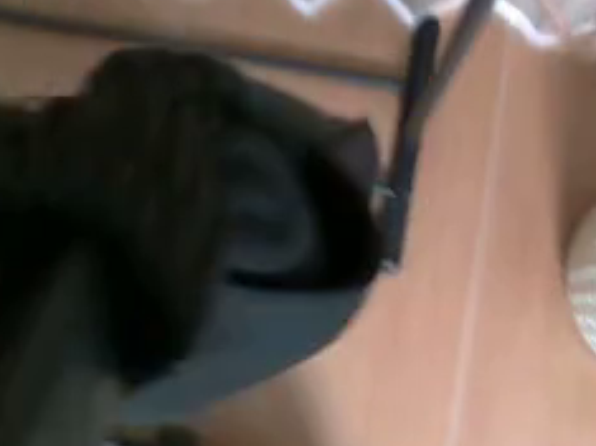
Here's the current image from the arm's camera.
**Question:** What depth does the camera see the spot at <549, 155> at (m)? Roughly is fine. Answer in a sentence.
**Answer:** The photo places the spot at <549, 155> at a depth of 1.3m.

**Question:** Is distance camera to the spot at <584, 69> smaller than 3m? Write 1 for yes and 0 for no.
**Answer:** 1

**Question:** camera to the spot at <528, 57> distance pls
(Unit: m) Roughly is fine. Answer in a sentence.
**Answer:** In this image, the depth of the spot at <528, 57> is roughly 1.3m.

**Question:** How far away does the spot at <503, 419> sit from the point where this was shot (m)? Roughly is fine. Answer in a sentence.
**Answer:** The range from the camera to the spot at <503, 419> is 1.2m.

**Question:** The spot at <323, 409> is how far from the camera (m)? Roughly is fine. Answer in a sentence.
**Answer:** The distance from the camera to the spot at <323, 409> comes out to 1.2m.

